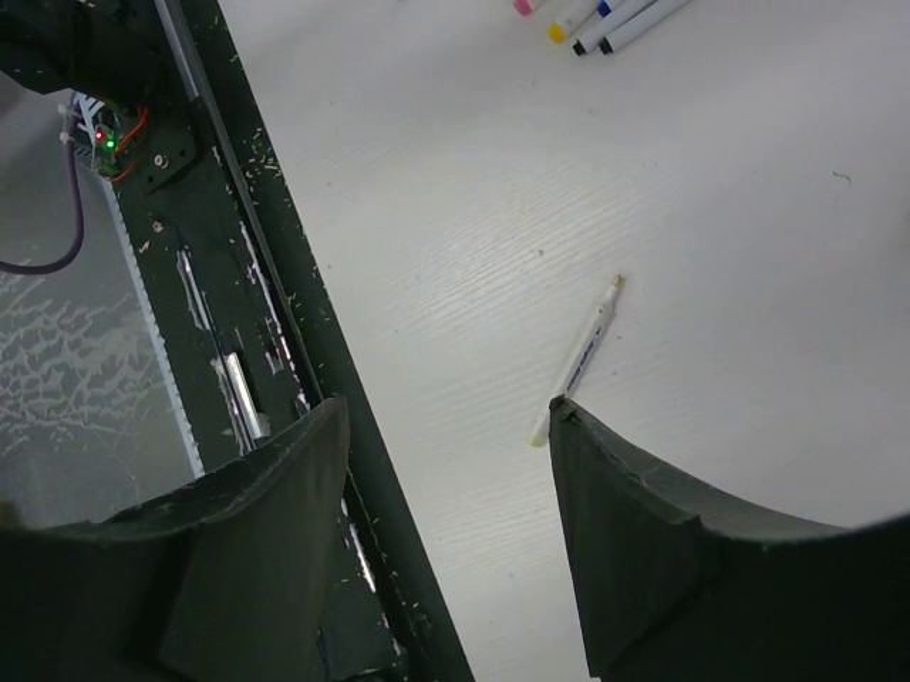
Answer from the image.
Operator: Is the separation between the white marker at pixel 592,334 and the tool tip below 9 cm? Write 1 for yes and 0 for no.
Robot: 0
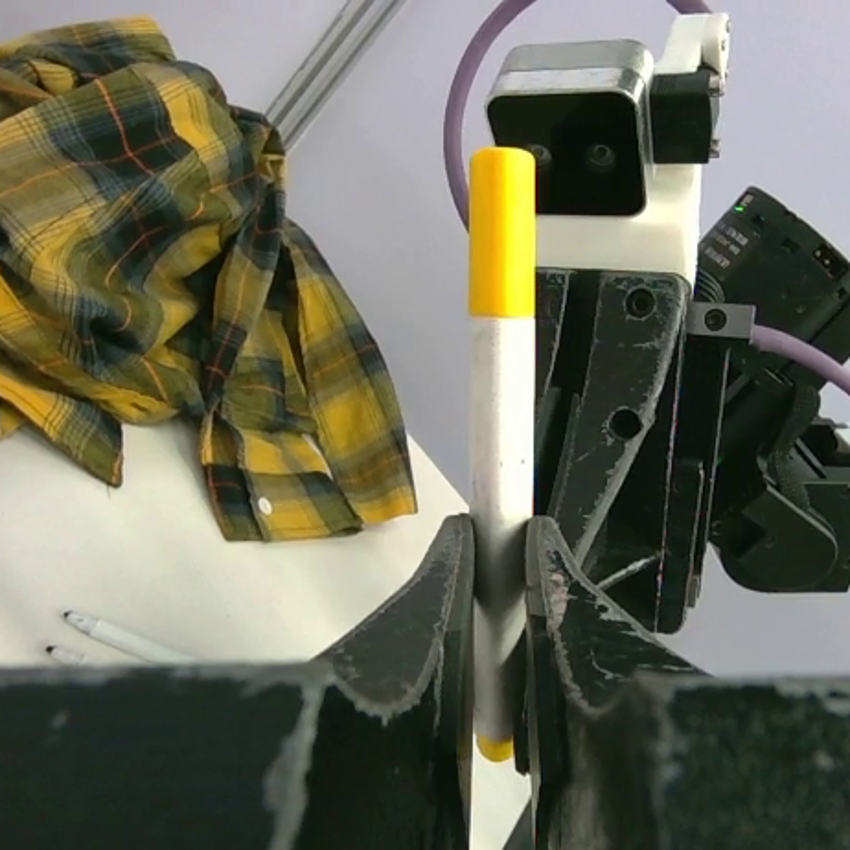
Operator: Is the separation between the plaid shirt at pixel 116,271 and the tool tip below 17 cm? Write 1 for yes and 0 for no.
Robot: 0
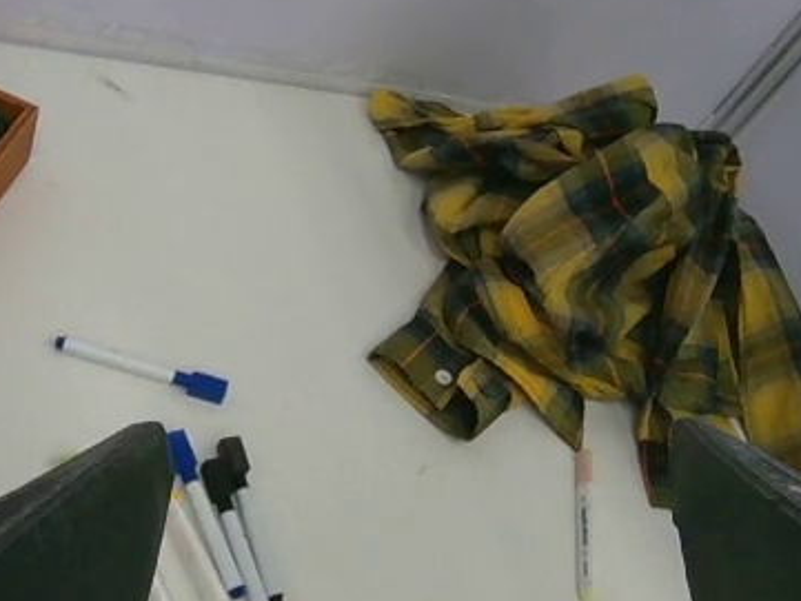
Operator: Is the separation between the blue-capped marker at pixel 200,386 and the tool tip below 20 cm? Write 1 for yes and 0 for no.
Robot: 0
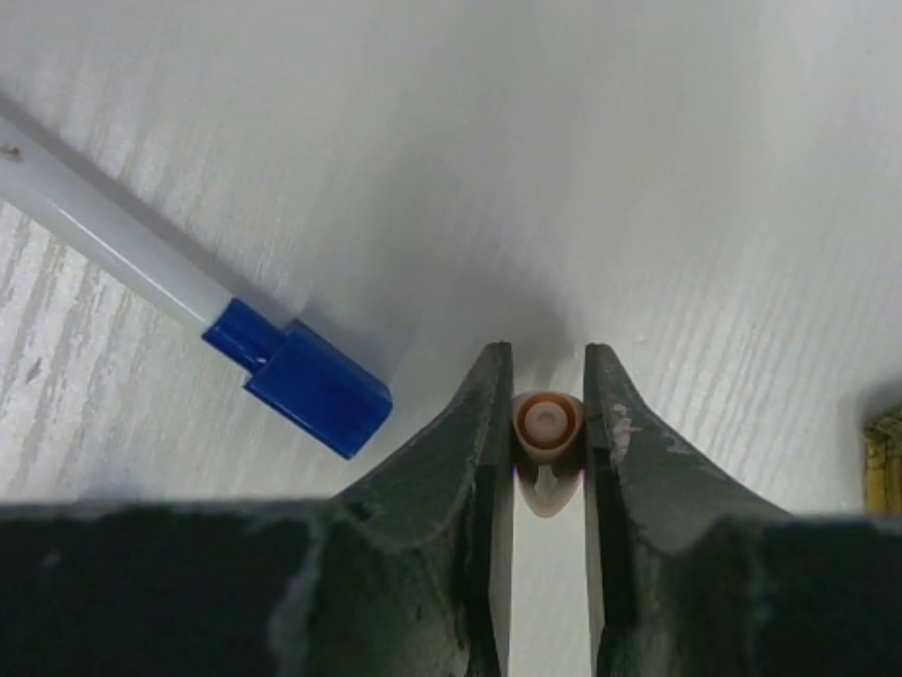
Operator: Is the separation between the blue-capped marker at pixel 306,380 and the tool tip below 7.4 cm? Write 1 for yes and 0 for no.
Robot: 1
